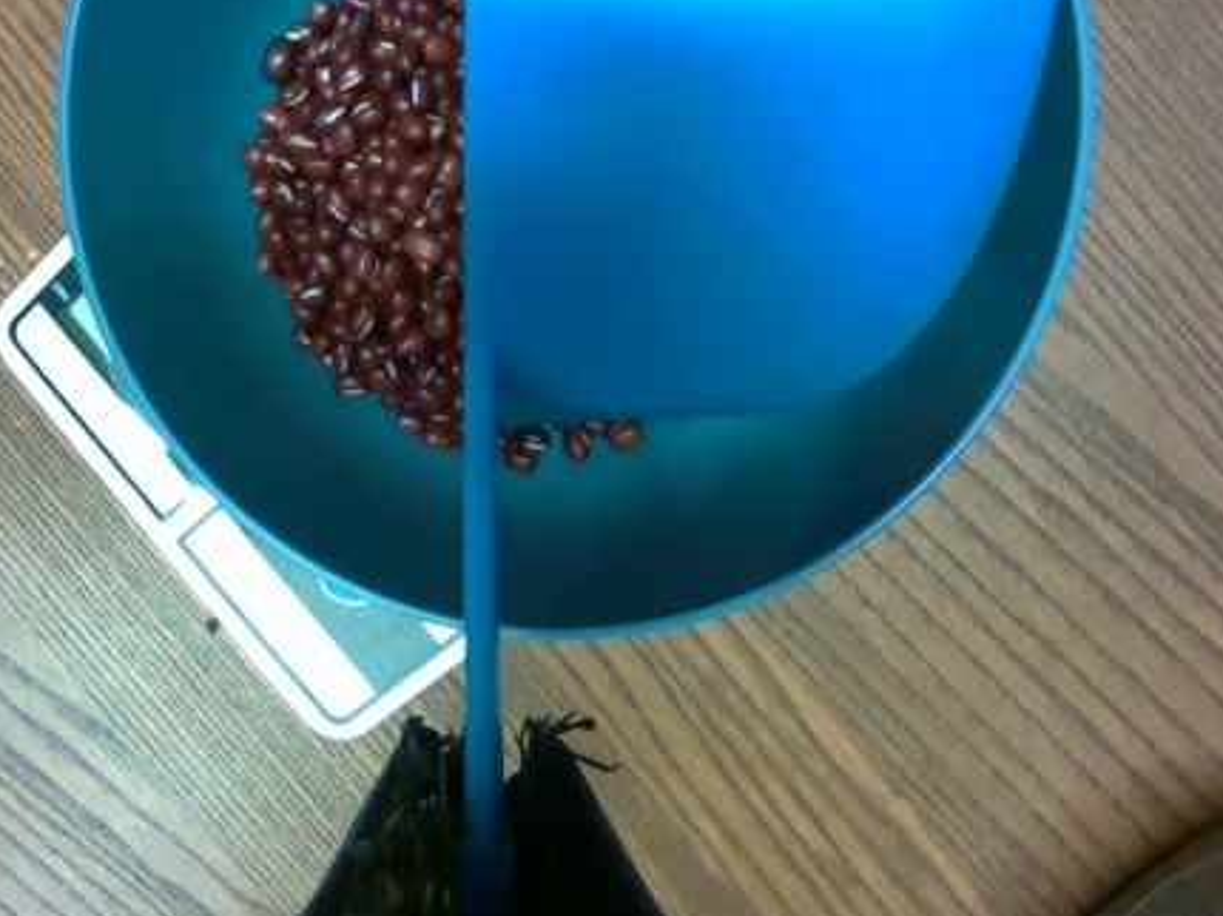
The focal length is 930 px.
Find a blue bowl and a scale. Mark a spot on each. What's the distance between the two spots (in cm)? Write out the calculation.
Blue bowl: at (652, 536), depth ≈ 18.5 cm
Scale: at (342, 655), depth ≈ 24.7 cm
Difference in the image plane ≈ 8.3 cm
Depth difference = 24.7 - 18.5 = 6.2 cm
Distance = √(difference in the image plane² + depth difference²) = √(8.3² + 6.2²) = 10.4 cm
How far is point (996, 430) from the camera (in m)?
0.245
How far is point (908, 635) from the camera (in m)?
0.252
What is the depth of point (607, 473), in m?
0.209
